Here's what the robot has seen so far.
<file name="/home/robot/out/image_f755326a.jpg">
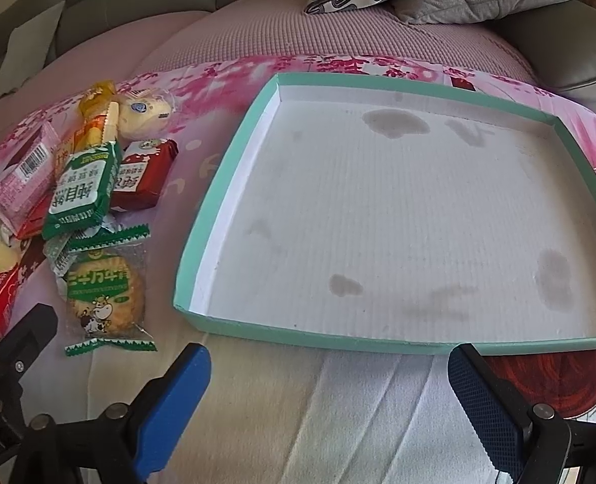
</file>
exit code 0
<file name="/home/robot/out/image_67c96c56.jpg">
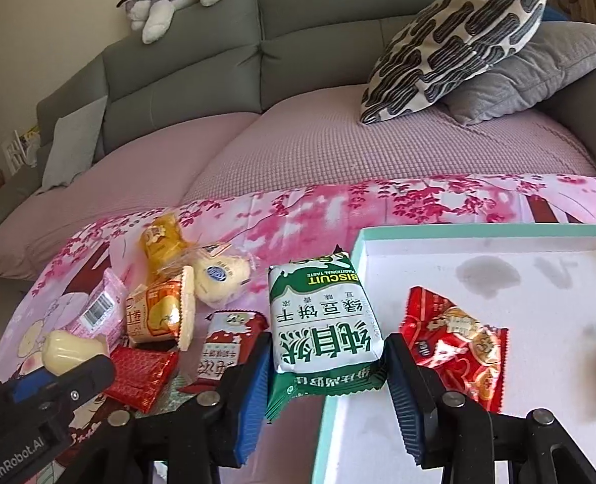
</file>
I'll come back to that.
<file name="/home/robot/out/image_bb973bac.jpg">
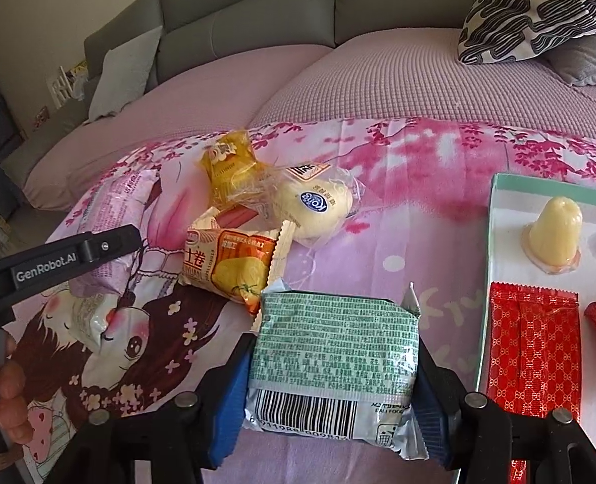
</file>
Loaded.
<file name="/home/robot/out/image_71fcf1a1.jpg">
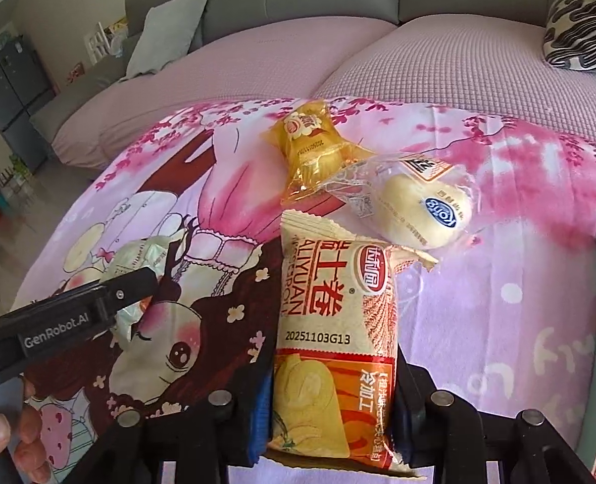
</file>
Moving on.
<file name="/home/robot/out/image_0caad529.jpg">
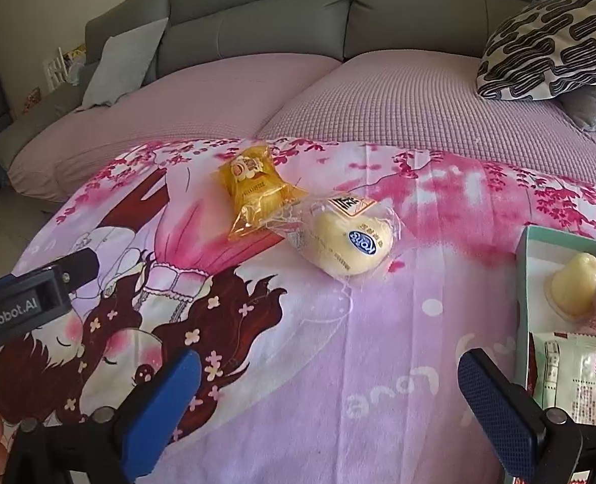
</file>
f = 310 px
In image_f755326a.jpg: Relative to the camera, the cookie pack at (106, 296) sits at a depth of 15.5 cm.
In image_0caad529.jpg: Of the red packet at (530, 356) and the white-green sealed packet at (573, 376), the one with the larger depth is the red packet.
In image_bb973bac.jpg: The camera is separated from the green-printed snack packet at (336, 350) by 9.5 cm.
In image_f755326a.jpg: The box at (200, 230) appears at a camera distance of 16.5 cm.
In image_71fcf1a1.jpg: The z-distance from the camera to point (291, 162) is 22.2 cm.
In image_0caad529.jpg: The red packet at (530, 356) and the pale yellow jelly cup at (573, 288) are 6.6 cm apart.
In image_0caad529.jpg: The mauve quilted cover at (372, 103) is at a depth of 41.3 cm.
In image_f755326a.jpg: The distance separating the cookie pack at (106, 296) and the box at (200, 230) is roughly 7.0 cm.
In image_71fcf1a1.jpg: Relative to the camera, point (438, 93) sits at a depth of 30.6 cm.
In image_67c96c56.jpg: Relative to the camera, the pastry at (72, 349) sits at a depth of 13.7 cm.
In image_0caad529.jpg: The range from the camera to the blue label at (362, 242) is 17.9 cm.
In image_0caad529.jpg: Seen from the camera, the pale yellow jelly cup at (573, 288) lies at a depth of 14.5 cm.
